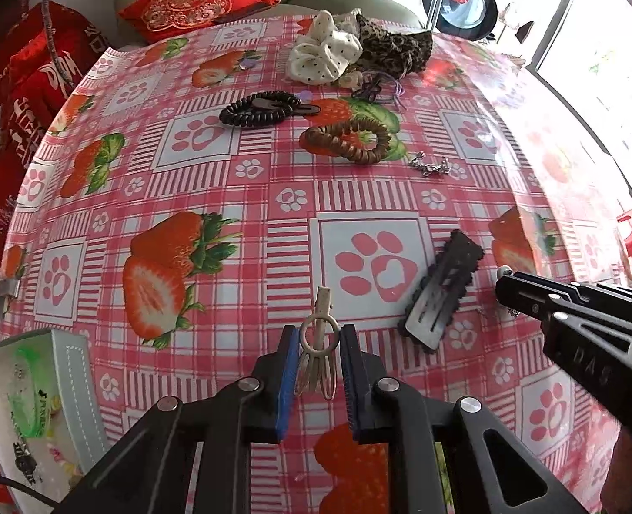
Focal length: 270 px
If I'm looking through this camera, how far away is the spot at pixel column 536, row 322 in cm? A rough figure will do. Reply in plain English.
The depth at the spot at pixel column 536, row 322 is 14cm.

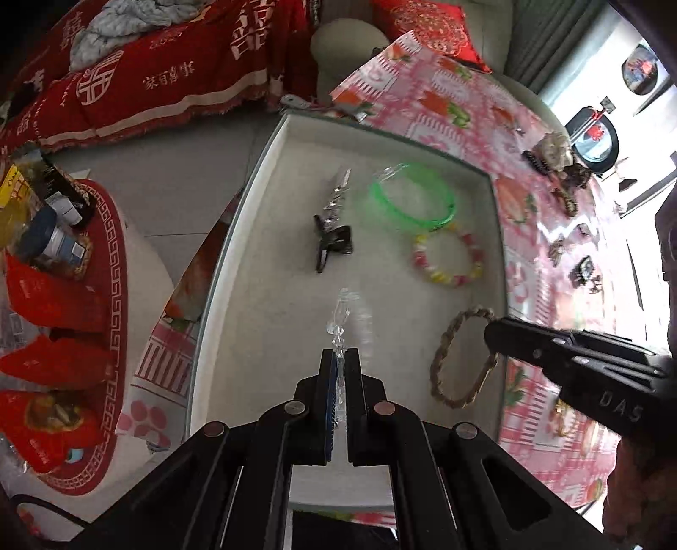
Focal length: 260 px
If I'm looking through this camera, how far away is the spot at pixel column 535, row 342 in cm? A rough figure will do. Reply in plain English.
The depth at the spot at pixel column 535, row 342 is 11cm.

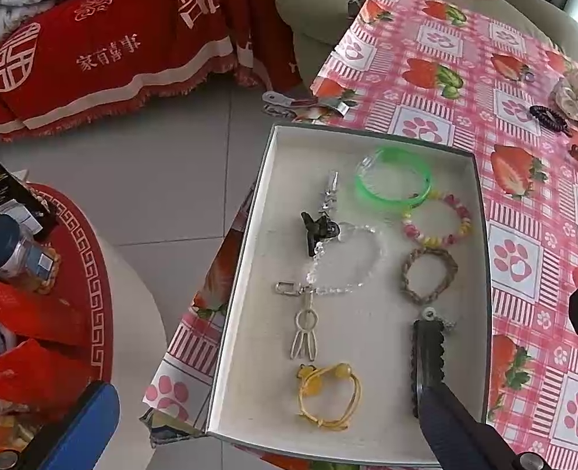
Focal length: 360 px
If I'm looking through this camera, how far away is the spot at pixel column 541, row 415 in cm? A rough figure will do. Reply in plain English.
The depth at the spot at pixel column 541, row 415 is 24cm.

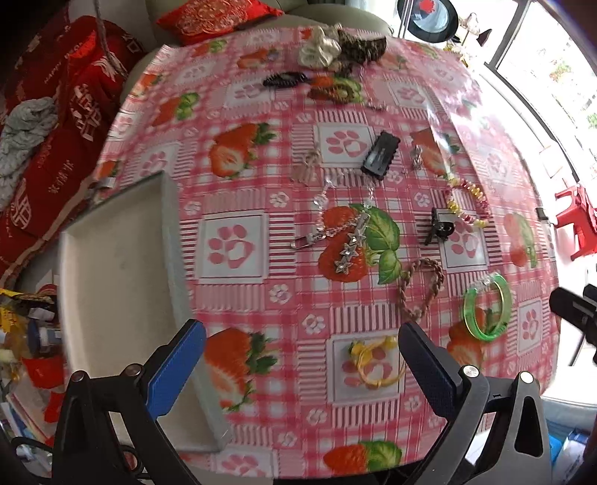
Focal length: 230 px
If I'm looking through this camera, how far away is the spot at pixel column 474, row 280 in cm? A rough figure will do. Reply in plain English.
The depth at the spot at pixel column 474, row 280 is 20cm.

